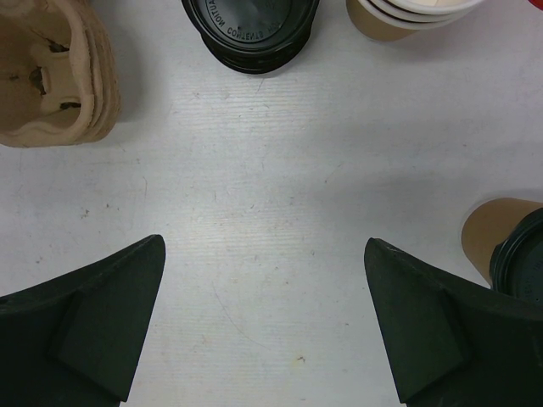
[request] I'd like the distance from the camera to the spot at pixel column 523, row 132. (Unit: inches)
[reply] 10.7
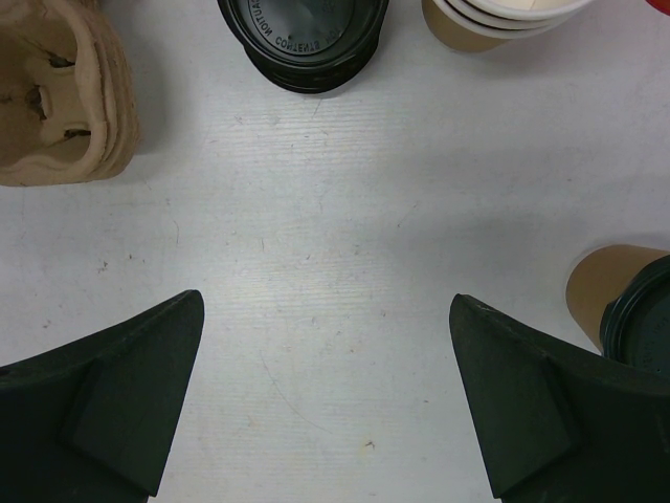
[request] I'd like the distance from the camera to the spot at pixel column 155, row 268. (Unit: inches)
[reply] 12.9
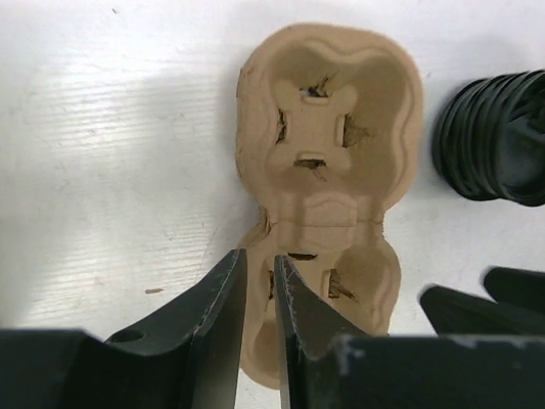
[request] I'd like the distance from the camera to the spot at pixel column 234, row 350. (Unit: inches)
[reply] 4.6
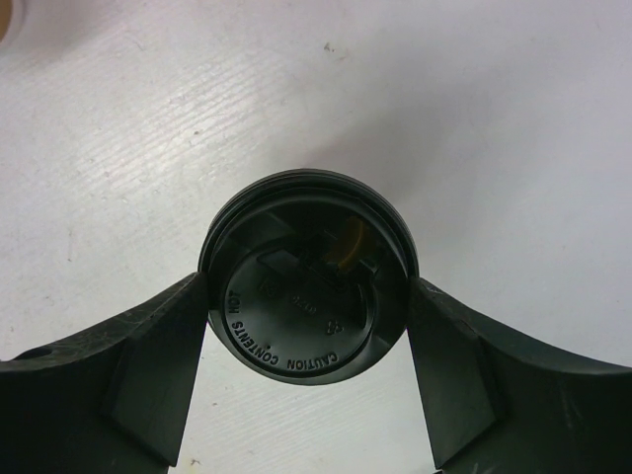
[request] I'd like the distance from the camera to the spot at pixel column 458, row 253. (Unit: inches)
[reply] 9.9
